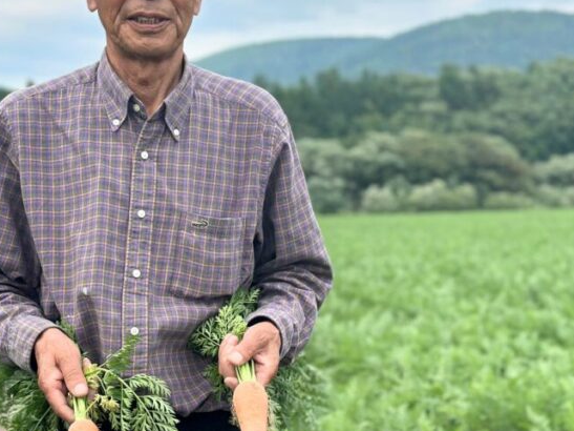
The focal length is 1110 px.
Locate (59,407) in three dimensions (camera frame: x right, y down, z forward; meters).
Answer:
(-0.49, 0.41, 2.38)

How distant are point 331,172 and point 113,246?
234 ft

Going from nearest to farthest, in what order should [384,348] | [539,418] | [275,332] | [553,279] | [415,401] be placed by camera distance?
[275,332] → [539,418] → [415,401] → [384,348] → [553,279]

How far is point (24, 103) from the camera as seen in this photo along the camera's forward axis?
8.52 ft

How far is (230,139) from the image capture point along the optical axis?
2648 millimetres

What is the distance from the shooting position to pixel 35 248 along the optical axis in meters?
2.66

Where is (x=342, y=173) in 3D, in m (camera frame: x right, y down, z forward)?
(3.77, -2.81, 75.24)

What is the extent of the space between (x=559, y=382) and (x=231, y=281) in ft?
18.3

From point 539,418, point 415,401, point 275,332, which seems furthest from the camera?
point 415,401

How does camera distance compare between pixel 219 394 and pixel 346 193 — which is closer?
pixel 219 394

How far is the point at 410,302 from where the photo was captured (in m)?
14.5

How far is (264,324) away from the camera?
2.48m

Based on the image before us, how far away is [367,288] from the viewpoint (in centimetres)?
1640

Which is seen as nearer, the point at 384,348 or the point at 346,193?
the point at 384,348

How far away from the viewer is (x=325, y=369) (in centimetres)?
967

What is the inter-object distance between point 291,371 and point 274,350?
0.36 metres

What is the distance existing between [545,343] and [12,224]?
7584mm

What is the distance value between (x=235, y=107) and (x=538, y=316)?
9.61 metres

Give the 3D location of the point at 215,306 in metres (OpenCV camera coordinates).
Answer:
(-0.17, 0.21, 2.63)

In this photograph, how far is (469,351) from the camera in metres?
9.09

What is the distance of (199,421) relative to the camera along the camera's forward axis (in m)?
2.65

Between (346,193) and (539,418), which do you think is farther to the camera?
(346,193)

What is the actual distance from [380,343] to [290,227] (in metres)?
7.54
